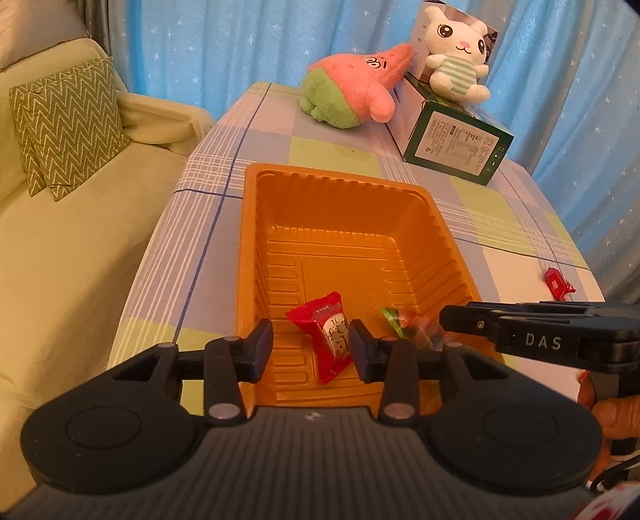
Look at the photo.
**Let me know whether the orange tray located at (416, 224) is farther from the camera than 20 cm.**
Yes.

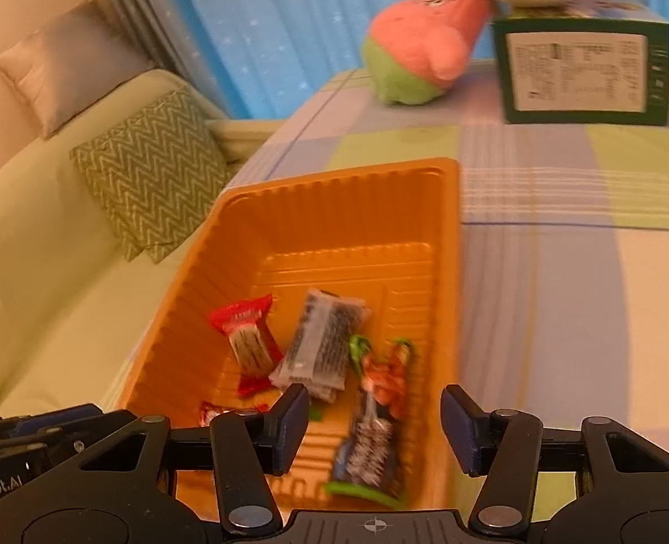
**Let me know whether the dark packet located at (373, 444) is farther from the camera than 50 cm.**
No.

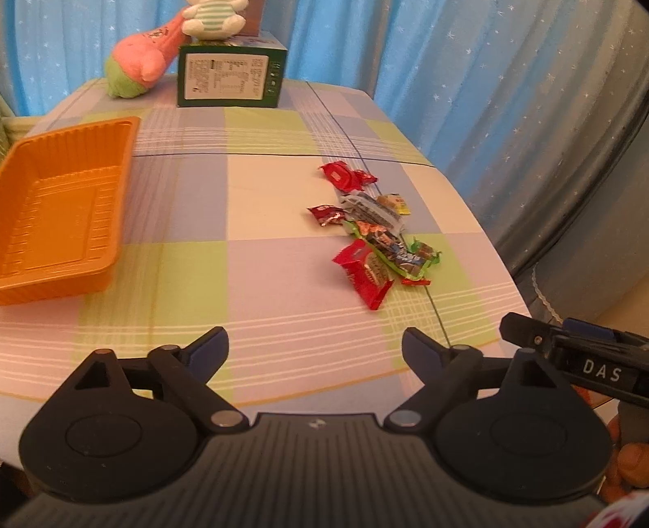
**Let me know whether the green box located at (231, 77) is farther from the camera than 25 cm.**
Yes.

